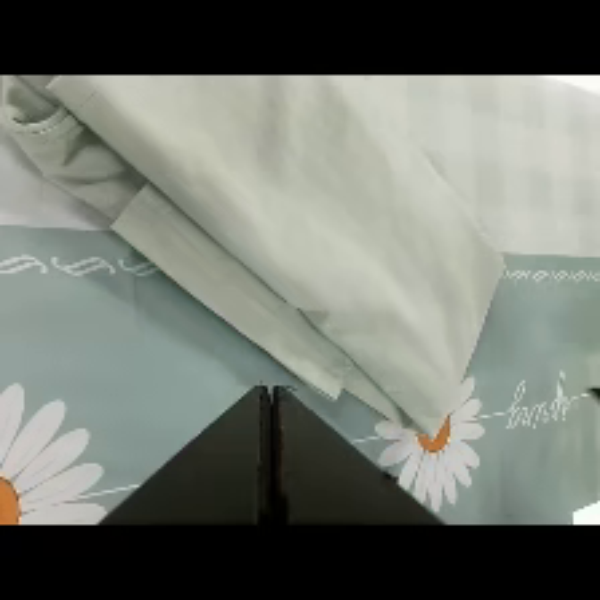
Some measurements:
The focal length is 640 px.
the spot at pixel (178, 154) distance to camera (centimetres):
36.5
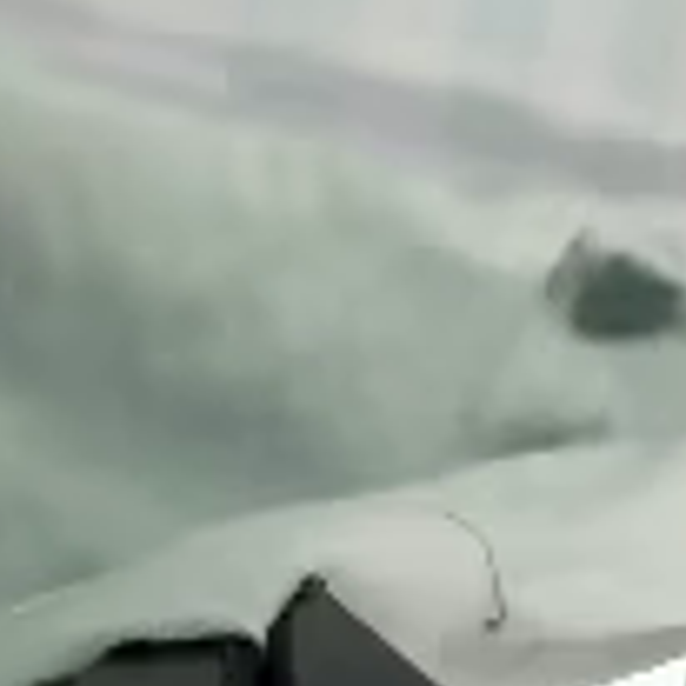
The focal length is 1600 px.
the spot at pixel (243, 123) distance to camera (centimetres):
32.0
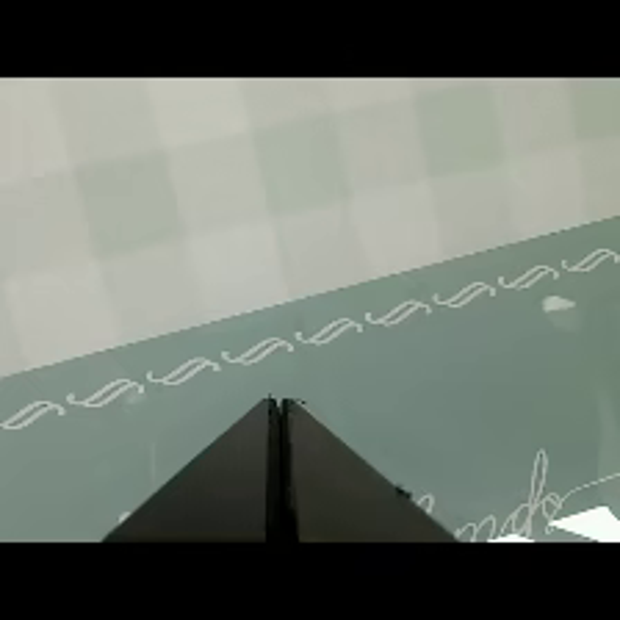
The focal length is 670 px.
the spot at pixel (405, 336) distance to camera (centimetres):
32.2
